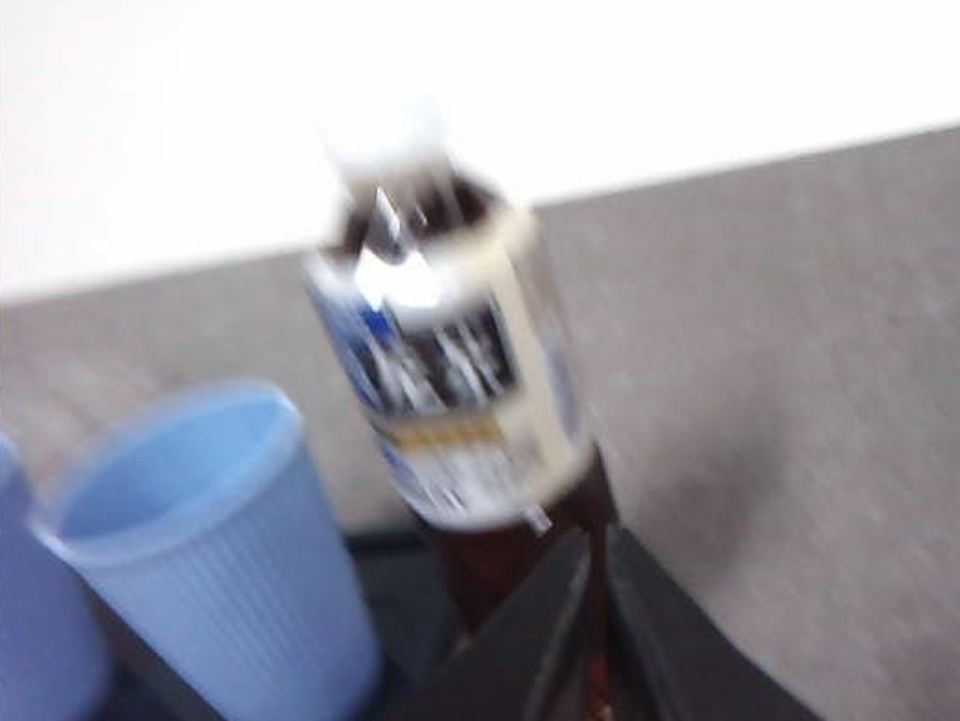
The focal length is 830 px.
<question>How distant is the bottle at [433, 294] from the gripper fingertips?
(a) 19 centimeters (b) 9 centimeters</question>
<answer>b</answer>
